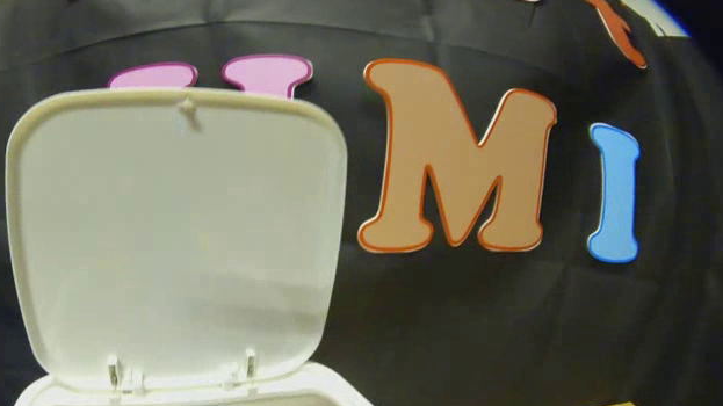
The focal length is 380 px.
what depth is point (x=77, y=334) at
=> It's roughly 14 centimeters from the lens.
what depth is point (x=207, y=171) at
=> It's roughly 17 centimeters from the lens.
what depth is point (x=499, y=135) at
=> It's roughly 53 centimeters from the lens.
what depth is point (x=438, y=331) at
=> It's roughly 54 centimeters from the lens.
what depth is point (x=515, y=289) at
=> It's roughly 56 centimeters from the lens.
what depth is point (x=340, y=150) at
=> It's roughly 21 centimeters from the lens.
